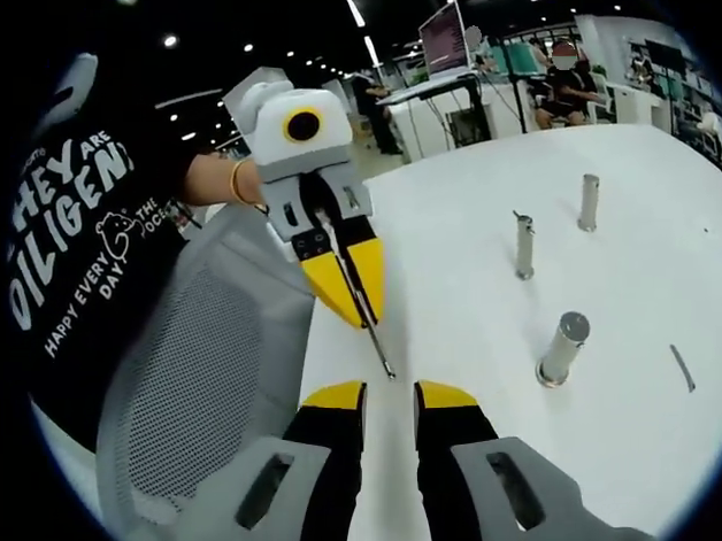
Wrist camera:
[INFO] closer: the surface at <281, 281> or the surface at <574, 306>: the surface at <574, 306>
[INFO] depth reading for the surface at <352, 247>: 14.2 centimeters
[INFO] the surface at <486, 317> camera range: 18.5 centimeters
